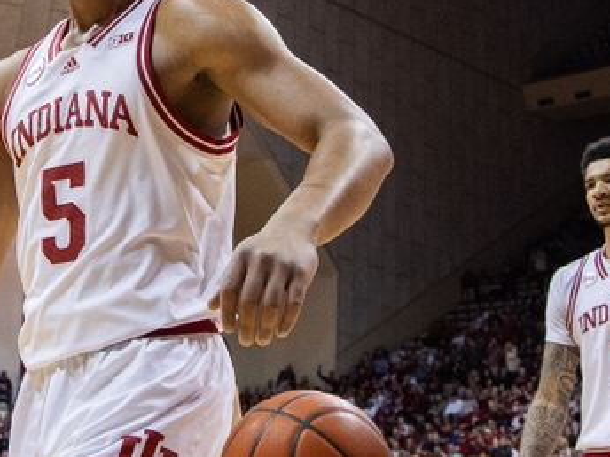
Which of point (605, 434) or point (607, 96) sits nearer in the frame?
point (605, 434)

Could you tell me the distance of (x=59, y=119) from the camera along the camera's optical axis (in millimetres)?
2863

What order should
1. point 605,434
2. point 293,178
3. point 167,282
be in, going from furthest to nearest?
point 293,178, point 605,434, point 167,282

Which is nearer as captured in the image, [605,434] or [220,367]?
[220,367]

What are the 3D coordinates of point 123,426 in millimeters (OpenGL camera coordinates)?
(-327, -356, -2592)

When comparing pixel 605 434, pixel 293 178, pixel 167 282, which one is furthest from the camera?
pixel 293 178

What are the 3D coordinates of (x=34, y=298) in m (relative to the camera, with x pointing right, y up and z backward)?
(-0.54, -0.14, -2.88)

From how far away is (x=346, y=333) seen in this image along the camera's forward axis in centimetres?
3045

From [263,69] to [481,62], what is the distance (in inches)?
1195

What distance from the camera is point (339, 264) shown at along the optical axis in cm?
3019

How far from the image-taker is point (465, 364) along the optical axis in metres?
28.9

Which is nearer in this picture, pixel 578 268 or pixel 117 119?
pixel 117 119

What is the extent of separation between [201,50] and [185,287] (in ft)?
1.49

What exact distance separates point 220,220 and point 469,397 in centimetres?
2452

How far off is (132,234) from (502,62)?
3104cm

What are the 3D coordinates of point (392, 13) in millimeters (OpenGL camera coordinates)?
(1822, 4506, -30628)

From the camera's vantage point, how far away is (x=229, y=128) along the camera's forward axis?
9.60ft

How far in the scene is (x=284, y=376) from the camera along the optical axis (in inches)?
1229

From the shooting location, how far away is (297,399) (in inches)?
116

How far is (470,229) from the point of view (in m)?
32.5

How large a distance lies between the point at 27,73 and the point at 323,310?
91.5 ft

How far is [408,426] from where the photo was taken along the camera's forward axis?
27294 mm

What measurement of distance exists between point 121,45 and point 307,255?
0.90 metres
